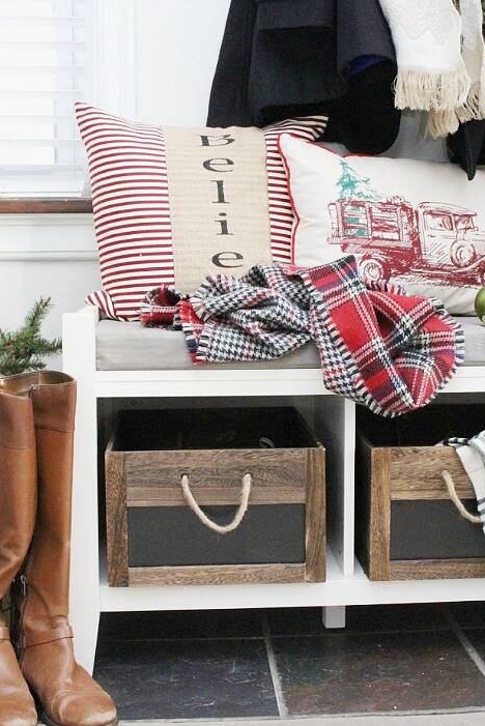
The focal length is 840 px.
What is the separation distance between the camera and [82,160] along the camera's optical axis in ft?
6.34

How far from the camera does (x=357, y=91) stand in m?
1.64

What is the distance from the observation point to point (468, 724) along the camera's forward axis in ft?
3.58

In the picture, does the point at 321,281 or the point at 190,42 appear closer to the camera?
the point at 321,281

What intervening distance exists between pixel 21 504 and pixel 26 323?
2.11ft

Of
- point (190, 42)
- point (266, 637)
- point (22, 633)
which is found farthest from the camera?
point (190, 42)

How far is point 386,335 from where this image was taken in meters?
1.26

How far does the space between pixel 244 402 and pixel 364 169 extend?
55 cm

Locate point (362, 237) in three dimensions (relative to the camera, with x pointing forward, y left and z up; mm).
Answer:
(1505, -217, 227)

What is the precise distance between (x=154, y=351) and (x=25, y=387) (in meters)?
0.19

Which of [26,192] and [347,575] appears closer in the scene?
[347,575]

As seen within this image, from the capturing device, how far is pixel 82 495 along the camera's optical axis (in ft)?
4.07

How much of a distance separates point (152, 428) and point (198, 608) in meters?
0.43

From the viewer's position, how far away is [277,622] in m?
1.45

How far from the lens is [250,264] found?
151cm

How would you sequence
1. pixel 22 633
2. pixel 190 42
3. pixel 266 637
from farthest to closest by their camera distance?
pixel 190 42 > pixel 266 637 > pixel 22 633

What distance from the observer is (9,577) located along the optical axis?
1122 millimetres

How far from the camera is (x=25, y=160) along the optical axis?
6.36 ft

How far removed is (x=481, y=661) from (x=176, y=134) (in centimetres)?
106

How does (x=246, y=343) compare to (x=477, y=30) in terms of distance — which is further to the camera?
(x=477, y=30)

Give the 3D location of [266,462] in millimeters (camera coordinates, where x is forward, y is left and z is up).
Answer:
(1239, -36, -147)

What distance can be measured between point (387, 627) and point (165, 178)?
88 cm

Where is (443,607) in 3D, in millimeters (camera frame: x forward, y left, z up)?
(1507, -360, -439)
